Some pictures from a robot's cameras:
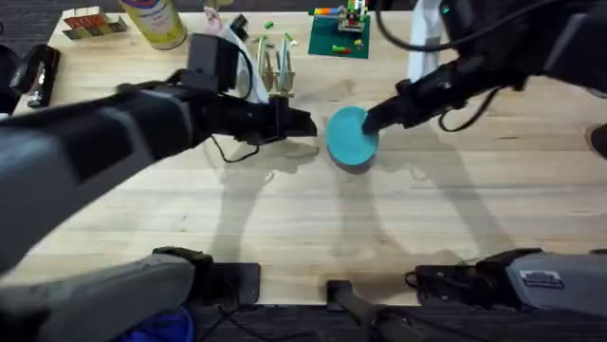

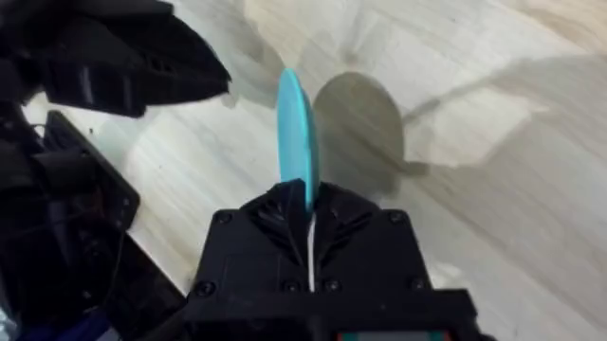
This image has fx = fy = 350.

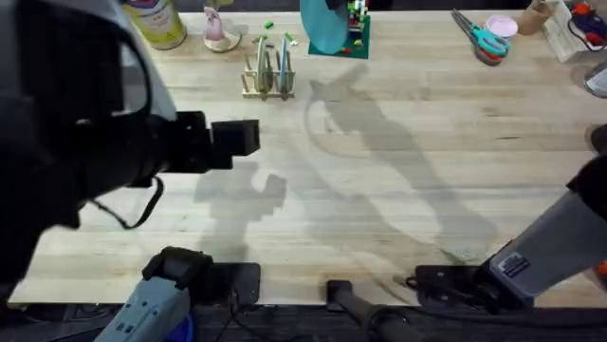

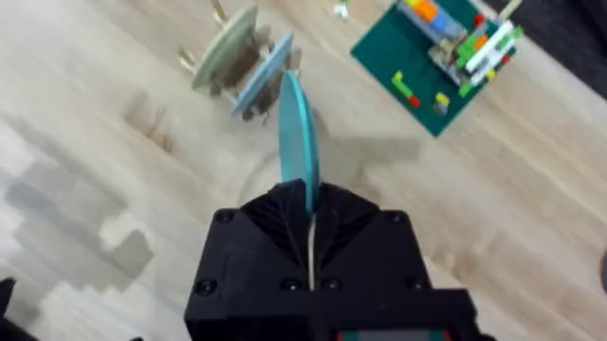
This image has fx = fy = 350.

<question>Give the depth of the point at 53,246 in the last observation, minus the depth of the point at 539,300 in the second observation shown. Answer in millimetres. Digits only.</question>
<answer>189</answer>
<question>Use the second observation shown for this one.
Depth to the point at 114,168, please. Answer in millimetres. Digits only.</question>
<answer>463</answer>
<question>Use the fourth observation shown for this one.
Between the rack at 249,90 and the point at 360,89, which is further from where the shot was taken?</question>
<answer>point at 360,89</answer>
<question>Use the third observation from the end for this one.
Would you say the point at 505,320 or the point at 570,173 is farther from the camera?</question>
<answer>point at 505,320</answer>
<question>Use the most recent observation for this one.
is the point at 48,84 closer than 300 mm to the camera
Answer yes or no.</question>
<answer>No</answer>
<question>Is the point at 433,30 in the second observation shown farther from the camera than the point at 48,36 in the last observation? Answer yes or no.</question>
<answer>No</answer>
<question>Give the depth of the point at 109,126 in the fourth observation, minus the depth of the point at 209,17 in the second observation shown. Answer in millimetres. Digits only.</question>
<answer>104</answer>
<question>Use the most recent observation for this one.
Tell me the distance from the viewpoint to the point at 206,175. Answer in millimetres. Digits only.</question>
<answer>448</answer>
